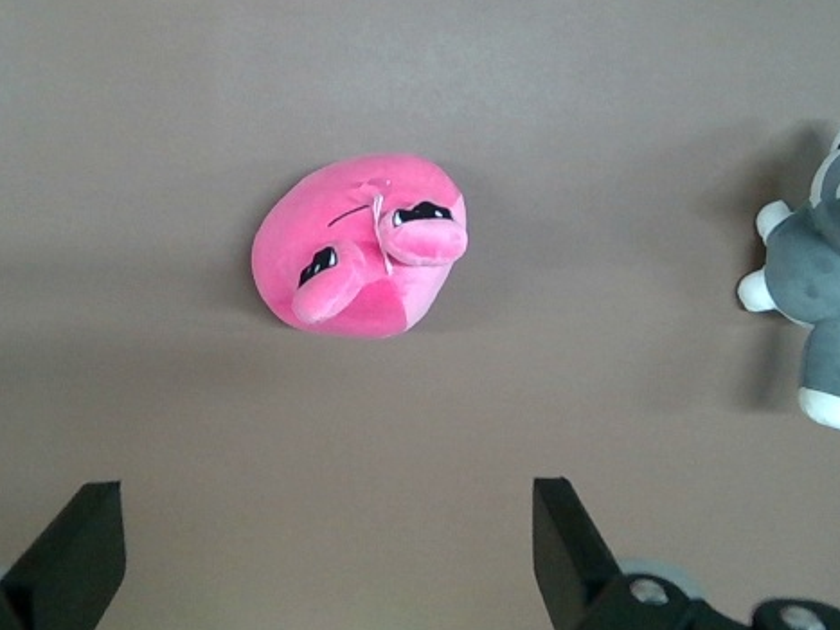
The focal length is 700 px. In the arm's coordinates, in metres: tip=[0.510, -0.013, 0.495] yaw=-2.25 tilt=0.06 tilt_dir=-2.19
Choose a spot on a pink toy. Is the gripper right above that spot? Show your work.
Pink toy: at (357, 251)
Spot straight below the gripper: (328, 271)
Error right in the image ≈ 0.020 m
Error up in the image ≈ 0.014 m
Image right, in the arm's axes = (cos(yaw), sin(yaw)) = (cos(-2.25), sin(-2.25)) = (-0.628, -0.778)
Image up, in the arm's axes = (-sin(yaw), cos(yaw)) = (0.778, -0.628)
Move = error right × image right + error up × image up = 0.020 × (-0.628, -0.778) + 0.014 × (0.778, -0.628) = (-0.002, -0.024) m
New position = tip + move = (0.510, -0.013) + (-0.002, -0.024) = (0.508, -0.037) m
Distance to move = √((-0.002)² + (-0.024)²) = 0.024 m
Lined up (within 0.02 m)? 0.024 ≥ 0.02, so no
